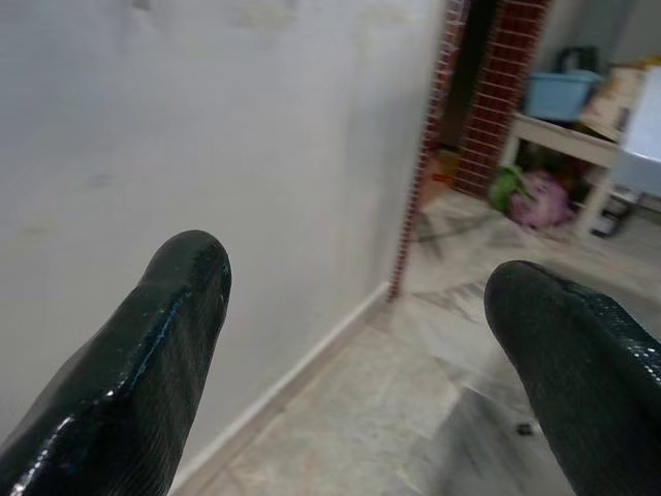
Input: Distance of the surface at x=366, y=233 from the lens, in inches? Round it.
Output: 39 in.
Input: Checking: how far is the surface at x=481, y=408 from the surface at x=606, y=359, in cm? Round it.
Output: 107 cm.
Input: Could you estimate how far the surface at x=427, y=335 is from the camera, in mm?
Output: 1198 mm.
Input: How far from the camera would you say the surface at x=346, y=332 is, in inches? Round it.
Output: 44 in.
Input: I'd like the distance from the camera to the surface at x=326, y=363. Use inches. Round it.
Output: 42 in.
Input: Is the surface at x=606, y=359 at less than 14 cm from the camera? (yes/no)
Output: Yes.
